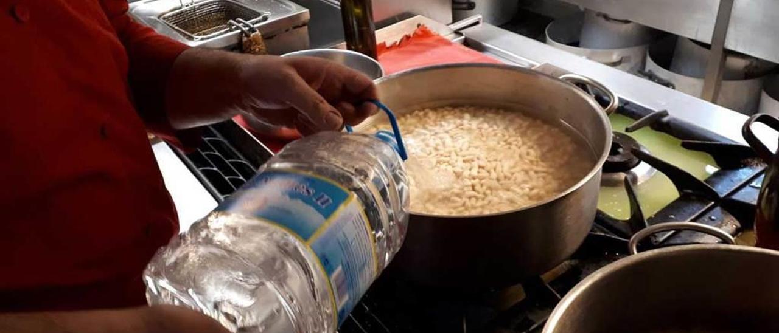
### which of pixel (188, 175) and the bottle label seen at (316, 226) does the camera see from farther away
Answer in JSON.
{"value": "pixel (188, 175)"}

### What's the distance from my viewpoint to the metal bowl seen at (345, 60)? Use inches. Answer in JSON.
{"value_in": 80}

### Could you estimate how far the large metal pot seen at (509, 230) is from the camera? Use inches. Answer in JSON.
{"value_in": 50}

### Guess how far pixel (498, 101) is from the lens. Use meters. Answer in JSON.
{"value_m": 1.76}

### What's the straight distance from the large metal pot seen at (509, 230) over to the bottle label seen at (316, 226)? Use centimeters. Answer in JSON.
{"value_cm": 30}

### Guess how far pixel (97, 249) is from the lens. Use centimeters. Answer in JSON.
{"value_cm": 134}

